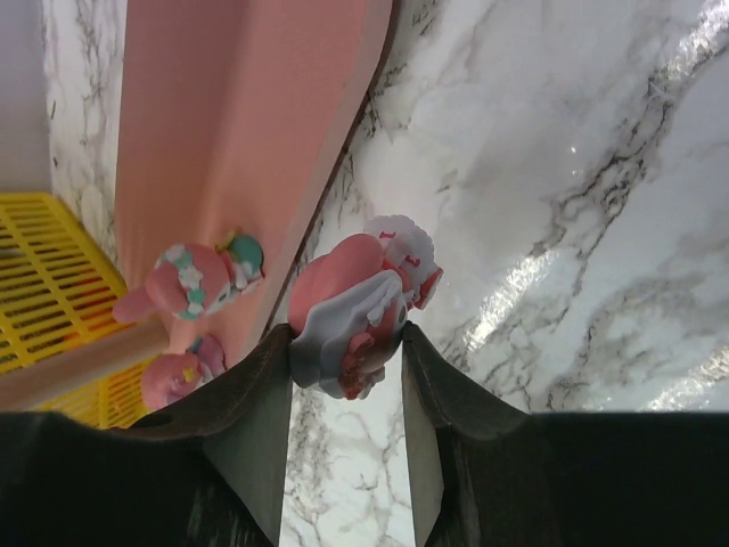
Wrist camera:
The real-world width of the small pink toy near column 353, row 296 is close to 3.4 centimeters.
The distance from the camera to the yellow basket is 44.0 centimeters.
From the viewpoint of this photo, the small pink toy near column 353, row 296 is 12.2 centimeters away.
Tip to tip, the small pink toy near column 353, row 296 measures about 6.6 centimeters.
